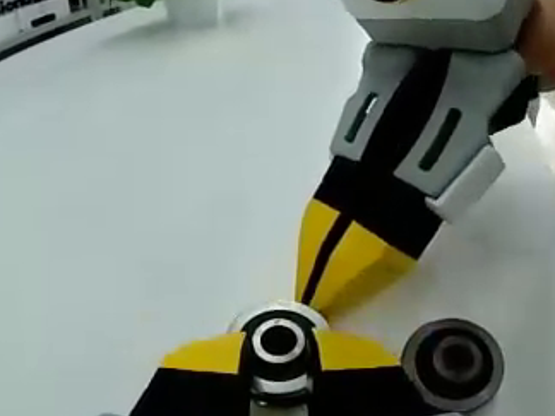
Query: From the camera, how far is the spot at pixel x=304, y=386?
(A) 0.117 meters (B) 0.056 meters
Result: A
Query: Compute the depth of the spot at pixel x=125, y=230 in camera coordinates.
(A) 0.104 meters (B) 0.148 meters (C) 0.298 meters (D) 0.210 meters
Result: D
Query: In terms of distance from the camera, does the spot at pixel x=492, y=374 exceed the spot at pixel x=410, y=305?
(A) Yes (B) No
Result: B
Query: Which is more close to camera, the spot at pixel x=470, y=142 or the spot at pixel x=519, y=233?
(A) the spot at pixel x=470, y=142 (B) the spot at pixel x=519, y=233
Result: A
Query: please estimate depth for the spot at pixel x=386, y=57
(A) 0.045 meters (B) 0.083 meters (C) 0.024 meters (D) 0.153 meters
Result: D
